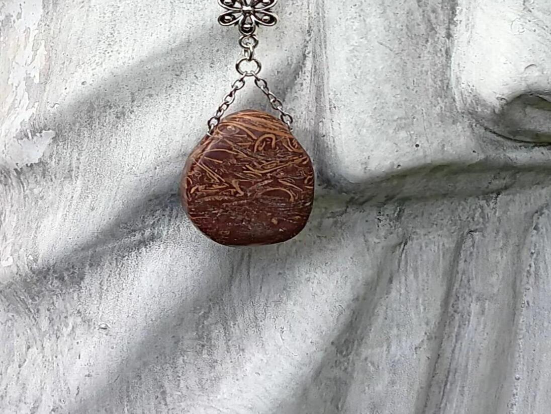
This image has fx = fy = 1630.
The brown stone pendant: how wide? I'd estimate 3.0 cm.
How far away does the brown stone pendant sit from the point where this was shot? The camera is 37.2 cm from the brown stone pendant.
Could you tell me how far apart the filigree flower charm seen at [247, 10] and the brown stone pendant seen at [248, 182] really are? I'd say 4.0 cm.
